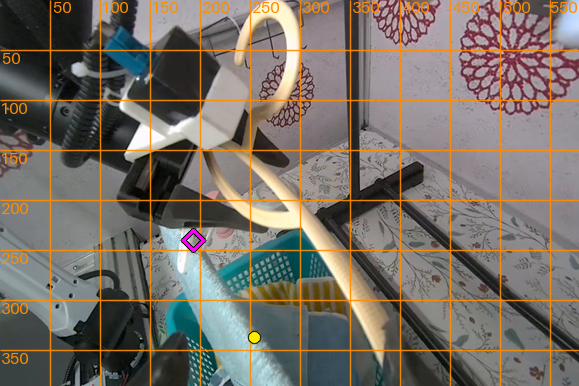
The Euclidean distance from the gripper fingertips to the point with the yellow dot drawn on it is 125 millimetres.
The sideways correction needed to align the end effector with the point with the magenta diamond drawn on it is 78 millimetres left.
